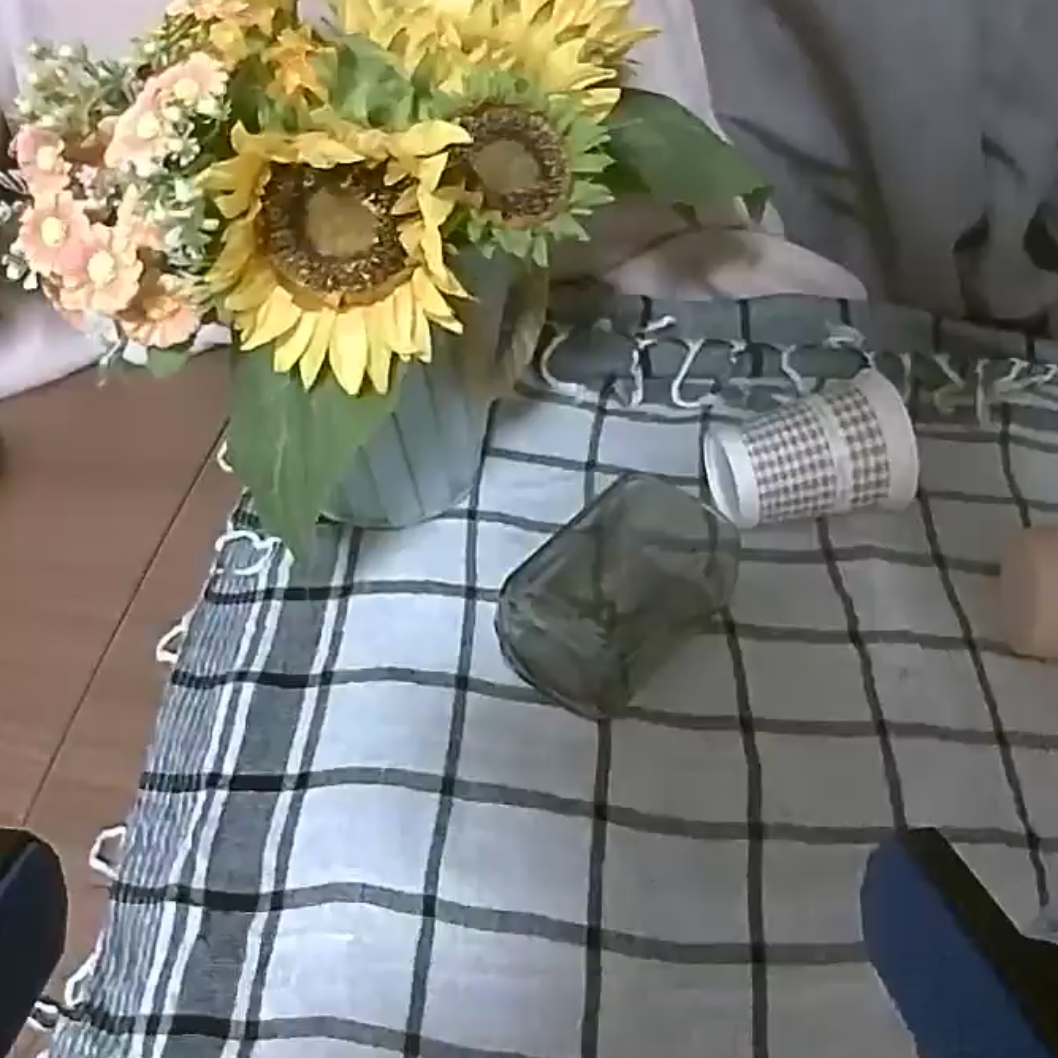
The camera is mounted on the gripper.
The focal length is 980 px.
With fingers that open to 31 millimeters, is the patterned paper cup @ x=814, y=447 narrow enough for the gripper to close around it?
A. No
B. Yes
A.

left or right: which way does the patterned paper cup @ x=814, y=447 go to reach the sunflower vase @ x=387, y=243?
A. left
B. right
A.

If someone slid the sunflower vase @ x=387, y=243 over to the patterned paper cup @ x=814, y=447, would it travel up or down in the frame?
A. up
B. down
B.

